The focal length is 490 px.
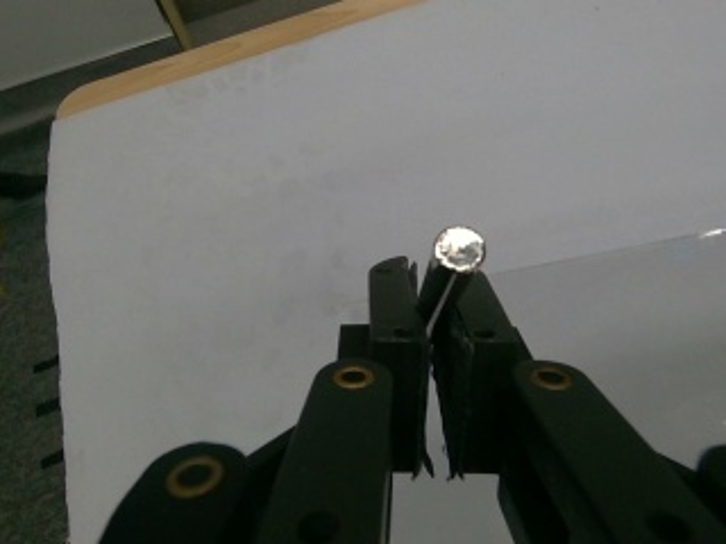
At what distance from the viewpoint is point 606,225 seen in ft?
0.728

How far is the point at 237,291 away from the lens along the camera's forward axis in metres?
0.226

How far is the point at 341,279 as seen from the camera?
22.3cm

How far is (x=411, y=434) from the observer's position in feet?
0.270

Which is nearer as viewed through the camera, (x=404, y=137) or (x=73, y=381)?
(x=73, y=381)

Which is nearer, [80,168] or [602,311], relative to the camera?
[602,311]

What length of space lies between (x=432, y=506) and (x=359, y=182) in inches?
5.97

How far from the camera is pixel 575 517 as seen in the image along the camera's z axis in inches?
2.09

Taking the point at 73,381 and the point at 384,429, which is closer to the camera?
the point at 384,429

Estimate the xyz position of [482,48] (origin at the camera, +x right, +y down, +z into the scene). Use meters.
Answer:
(0.070, -0.132, 0.289)

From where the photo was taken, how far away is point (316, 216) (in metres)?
0.241

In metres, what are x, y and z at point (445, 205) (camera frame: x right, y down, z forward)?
(0.040, -0.032, 0.236)

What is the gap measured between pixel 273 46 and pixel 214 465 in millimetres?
305

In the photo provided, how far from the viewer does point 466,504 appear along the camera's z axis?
172 mm

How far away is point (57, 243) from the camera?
24.9 cm

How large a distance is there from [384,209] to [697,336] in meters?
0.143

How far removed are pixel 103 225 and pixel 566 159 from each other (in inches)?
9.28

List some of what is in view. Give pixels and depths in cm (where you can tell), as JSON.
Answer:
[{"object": "round silver stud", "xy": [459, 245]}, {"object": "wooden table", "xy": [232, 53], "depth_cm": 32.6}, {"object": "clear sheet", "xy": [686, 329]}]
